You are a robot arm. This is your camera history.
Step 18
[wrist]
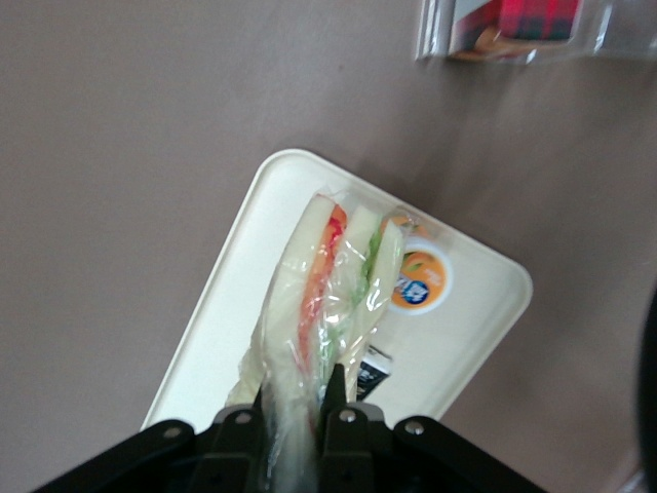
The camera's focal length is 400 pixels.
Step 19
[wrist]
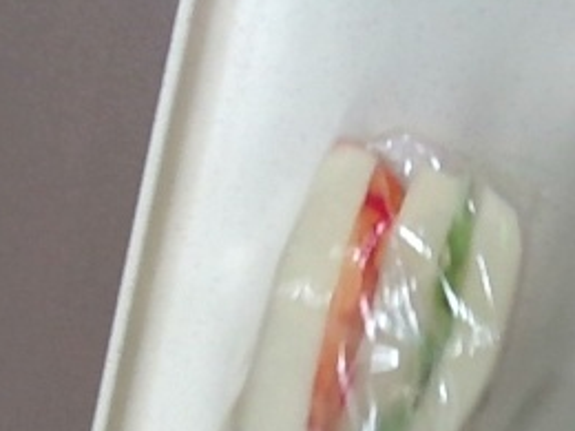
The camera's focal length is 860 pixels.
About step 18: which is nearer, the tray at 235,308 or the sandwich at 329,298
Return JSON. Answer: {"answer": "sandwich"}
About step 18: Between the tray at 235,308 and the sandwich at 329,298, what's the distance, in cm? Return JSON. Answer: {"answer_cm": 24.8}
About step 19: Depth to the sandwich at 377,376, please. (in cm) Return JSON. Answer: {"answer_cm": 14.9}
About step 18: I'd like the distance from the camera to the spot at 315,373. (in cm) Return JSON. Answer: {"answer_cm": 13.1}
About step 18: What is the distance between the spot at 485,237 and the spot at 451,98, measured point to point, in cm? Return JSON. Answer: {"answer_cm": 12.3}
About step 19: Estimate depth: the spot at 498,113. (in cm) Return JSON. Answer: {"answer_cm": 19.5}
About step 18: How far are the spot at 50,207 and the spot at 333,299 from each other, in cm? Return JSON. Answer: {"answer_cm": 32.6}
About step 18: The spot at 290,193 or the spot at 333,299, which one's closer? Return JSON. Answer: {"answer": "spot at 333,299"}
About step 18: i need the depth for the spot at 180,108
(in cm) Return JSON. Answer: {"answer_cm": 32.0}
